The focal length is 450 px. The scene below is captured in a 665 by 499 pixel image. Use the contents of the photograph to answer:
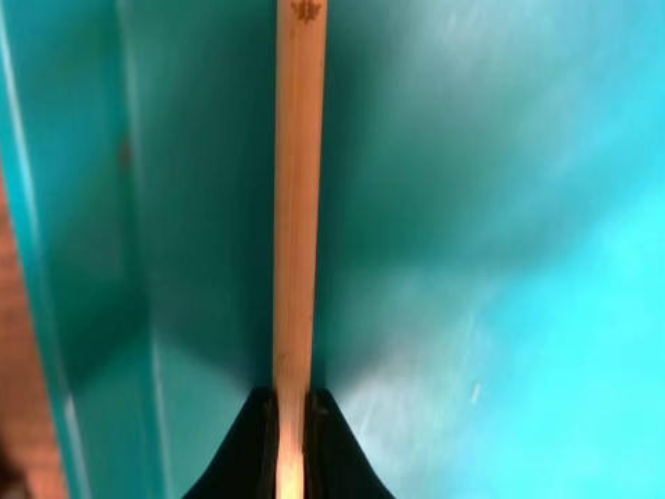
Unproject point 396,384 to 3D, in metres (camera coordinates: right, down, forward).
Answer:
(0.014, 0.029, 0.099)

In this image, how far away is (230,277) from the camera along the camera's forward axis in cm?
8.7

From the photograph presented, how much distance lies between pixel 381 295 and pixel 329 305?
0.036 ft

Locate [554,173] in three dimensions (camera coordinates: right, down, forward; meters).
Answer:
(0.039, -0.013, 0.084)

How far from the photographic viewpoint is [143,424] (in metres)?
0.098

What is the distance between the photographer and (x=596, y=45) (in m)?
0.076

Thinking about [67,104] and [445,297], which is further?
[445,297]

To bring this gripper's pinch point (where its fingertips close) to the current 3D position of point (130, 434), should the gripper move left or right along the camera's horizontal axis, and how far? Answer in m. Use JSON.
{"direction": "left", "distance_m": 0.035}

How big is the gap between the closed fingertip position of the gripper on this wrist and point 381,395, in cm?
2.1

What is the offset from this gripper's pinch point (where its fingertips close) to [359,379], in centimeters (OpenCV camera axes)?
(1.6, -0.6, 0.3)

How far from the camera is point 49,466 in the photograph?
4.32 inches

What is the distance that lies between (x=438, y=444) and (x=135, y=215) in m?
0.083

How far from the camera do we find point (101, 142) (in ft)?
0.246

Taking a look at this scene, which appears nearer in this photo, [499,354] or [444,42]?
[444,42]

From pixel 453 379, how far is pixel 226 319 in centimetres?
5.0

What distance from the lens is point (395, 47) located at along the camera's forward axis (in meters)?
0.075

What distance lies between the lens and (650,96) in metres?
0.078

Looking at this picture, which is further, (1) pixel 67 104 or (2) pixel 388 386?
(2) pixel 388 386

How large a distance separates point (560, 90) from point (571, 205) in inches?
0.81

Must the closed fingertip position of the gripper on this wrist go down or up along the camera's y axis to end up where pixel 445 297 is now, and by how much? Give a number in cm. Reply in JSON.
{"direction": "up", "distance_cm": 2.4}

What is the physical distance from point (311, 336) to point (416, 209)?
0.032 m

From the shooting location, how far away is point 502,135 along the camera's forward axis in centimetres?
8.2

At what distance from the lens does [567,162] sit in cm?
8.3

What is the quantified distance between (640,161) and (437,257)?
38 mm

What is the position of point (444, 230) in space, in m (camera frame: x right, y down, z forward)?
(0.021, -0.004, 0.088)
